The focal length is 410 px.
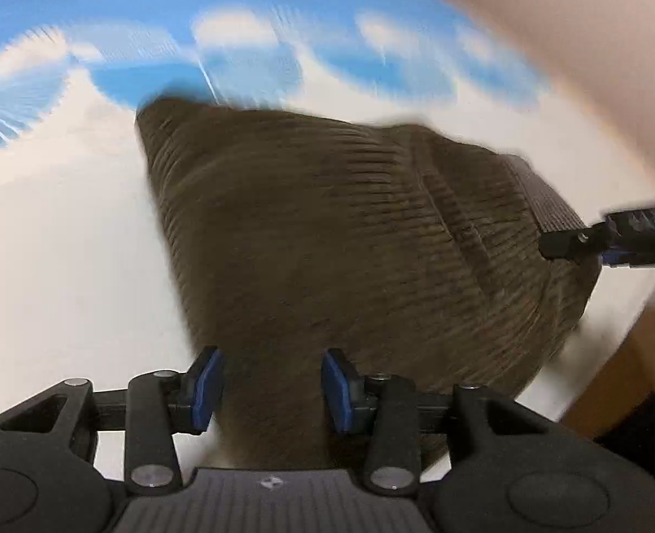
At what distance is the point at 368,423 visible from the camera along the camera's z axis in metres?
0.098

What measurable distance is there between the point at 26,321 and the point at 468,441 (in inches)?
9.50

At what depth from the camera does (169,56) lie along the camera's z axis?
0.412 meters

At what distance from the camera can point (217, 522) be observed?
0.161 ft

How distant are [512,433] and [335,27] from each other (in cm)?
66.7

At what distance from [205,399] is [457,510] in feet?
0.231

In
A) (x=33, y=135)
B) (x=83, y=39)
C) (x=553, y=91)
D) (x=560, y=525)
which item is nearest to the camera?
(x=560, y=525)

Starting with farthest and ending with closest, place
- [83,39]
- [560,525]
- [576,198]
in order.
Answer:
1. [576,198]
2. [83,39]
3. [560,525]

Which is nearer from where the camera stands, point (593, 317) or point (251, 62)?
point (593, 317)

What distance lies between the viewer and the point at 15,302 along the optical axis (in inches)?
7.79

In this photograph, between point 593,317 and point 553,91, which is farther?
point 553,91

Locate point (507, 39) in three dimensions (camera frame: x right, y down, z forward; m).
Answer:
(0.478, -0.565, 0.848)

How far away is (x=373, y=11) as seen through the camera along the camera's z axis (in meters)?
0.704

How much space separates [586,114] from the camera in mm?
744

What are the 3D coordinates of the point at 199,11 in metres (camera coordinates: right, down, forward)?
(-0.185, -0.393, 0.512)

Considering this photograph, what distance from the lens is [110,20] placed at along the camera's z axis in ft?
1.454

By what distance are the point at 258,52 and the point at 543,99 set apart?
58.2 cm

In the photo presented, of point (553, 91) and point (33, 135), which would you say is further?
point (553, 91)

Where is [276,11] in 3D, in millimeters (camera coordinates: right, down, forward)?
(-73, -421, 573)

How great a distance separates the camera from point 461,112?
51.8 cm

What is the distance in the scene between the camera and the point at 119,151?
0.301 m

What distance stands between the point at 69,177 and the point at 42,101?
134mm

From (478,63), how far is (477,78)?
0.090m
